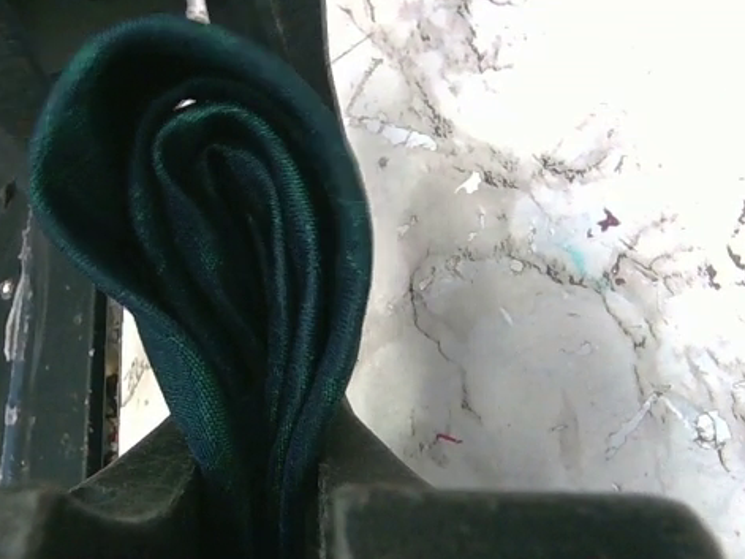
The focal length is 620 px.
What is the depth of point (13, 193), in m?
0.411
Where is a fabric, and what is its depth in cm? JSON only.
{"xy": [198, 186], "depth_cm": 8.2}
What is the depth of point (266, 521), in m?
0.086
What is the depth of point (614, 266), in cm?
17.2
